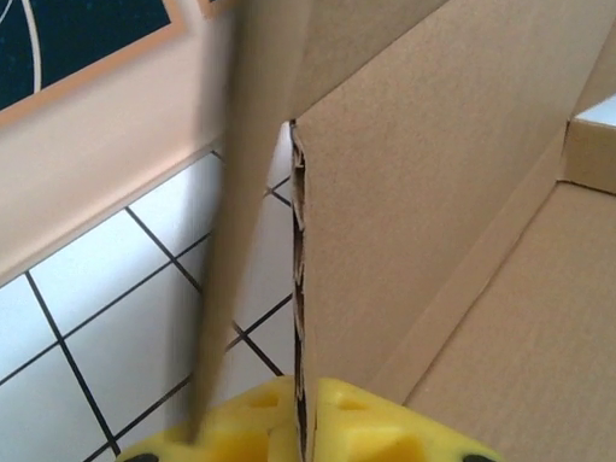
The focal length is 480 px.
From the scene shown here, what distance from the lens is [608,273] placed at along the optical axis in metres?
0.28

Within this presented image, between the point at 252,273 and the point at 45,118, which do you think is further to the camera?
the point at 45,118

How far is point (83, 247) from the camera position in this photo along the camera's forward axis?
0.41 metres

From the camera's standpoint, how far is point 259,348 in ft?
1.00

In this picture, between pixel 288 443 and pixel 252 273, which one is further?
pixel 252 273

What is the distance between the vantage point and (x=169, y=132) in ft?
1.54

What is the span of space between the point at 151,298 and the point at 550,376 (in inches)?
10.42

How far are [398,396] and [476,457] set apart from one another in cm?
17.2

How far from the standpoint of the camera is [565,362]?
0.802ft

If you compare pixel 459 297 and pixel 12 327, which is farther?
pixel 12 327

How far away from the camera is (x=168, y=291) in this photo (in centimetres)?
35.4

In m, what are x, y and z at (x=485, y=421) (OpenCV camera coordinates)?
(0.085, 0.092, 0.230)

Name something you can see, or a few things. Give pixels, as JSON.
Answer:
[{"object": "upright cardboard wall", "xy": [420, 180]}]

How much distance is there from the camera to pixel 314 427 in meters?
0.07

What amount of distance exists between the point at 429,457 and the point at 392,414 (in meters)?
0.01

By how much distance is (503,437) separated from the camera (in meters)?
0.22

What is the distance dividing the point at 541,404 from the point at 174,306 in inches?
9.41

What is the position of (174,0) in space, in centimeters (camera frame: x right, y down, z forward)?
(-11.9, -20.5, 42.0)
